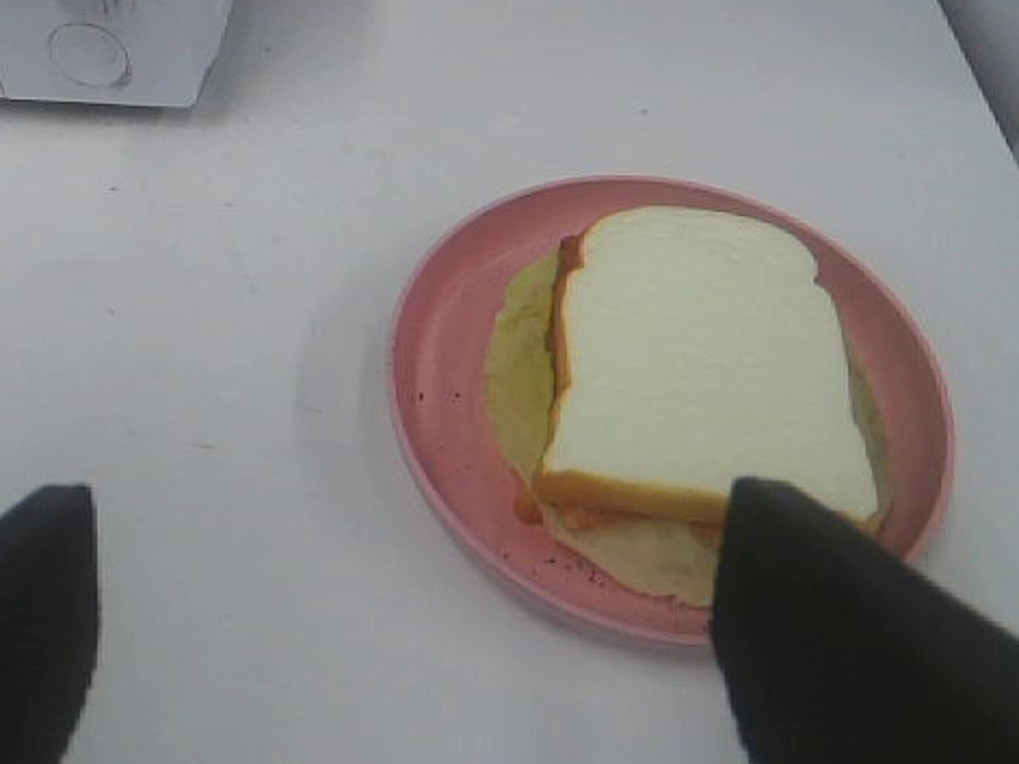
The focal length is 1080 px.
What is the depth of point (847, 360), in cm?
38.8
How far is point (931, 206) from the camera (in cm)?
50.9
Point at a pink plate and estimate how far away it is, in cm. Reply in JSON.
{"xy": [448, 304], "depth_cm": 44.5}
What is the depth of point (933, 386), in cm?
40.6
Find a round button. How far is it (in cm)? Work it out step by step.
Location: (89, 55)
Endpoints: (50, 55), (126, 55)
Size in the image = 126 - 50 = 76 px
True size ≈ 3.5 cm
Distance from the camera = focal length * true size / size in the image = 1080 * 3.5 / 76 = 49.7 cm
